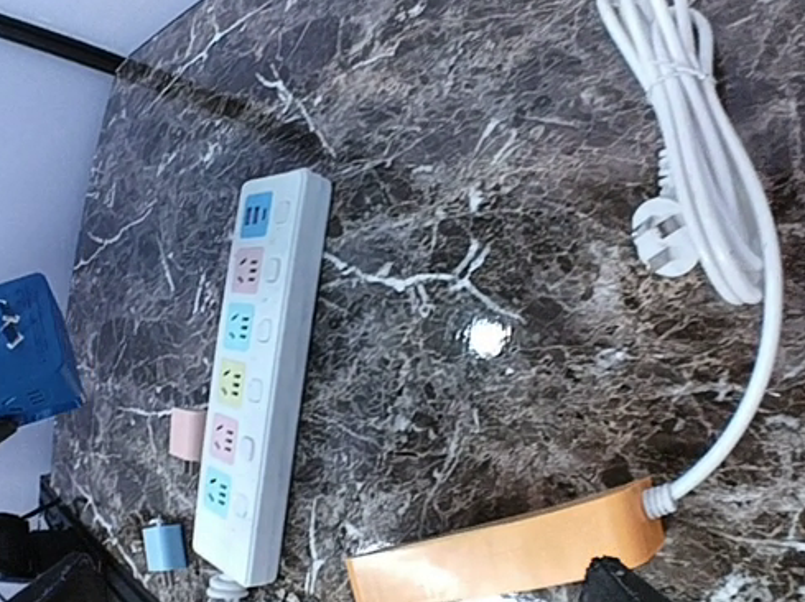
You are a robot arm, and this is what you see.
Q1. Suppose a straight sweep across the picture passes the white power strip @ (282, 214) and then the plug @ (665, 250). Does it end on the right or left side?
A1. right

Q2. Is this statement true or false: the plug @ (665, 250) is not to the right of the white power strip @ (282, 214)?
A2. false

